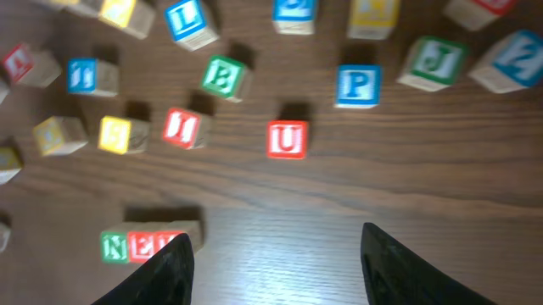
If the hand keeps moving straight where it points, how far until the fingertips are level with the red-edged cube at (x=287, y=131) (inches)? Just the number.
5.4
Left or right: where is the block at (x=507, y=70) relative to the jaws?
right
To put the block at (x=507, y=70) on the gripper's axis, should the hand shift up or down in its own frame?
up
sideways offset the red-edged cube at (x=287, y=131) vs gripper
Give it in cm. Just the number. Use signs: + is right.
+1.4
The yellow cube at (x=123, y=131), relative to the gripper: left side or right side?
left
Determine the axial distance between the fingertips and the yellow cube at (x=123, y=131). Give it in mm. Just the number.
165
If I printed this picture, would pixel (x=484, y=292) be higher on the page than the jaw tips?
no
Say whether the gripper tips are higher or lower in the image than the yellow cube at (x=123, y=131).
lower
